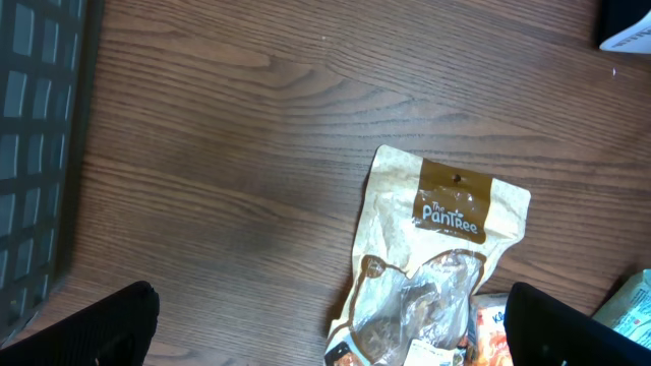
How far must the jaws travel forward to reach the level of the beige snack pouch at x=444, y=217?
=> I'd say 17.5 cm.
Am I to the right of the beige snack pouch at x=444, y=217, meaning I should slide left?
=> No
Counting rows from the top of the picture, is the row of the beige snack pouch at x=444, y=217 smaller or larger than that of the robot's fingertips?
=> The row number is smaller for the beige snack pouch at x=444, y=217.
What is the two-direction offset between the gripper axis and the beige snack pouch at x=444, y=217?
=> The gripper should go 10.2 cm right and 8.0 cm down.
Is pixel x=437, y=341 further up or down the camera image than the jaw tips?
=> Pixel x=437, y=341 is further down in the camera image.
